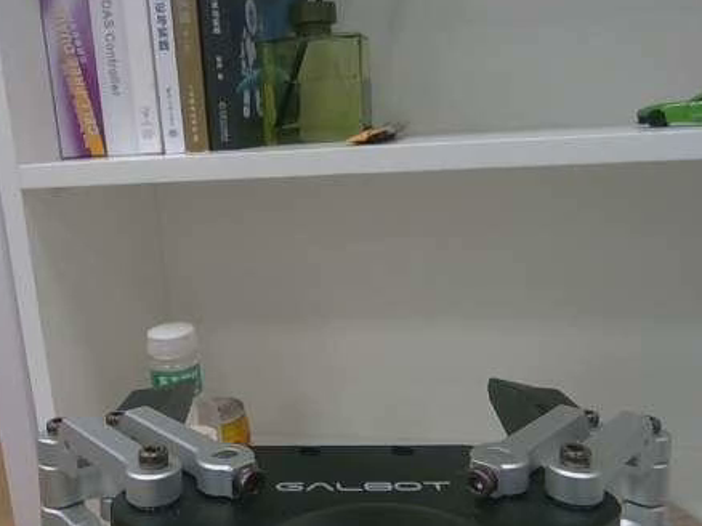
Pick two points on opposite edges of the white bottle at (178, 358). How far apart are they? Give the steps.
Physical span ≈ 4.0 cm
Endpoints: (149, 358), (199, 358)
Span in the image = 199 - 149 = 50 px
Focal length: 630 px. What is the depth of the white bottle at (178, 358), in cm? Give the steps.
Distance from the camera = focal length × physical span / span in the image = 630 × 4.0 / 50 = 50.4 cm
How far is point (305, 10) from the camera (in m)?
0.53
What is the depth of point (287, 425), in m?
0.74
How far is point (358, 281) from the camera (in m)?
0.69
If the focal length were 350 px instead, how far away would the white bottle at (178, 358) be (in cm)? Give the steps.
Distance from the camera = focal length × physical span / span in the image = 350 × 4.0 / 50 = 28.0 cm
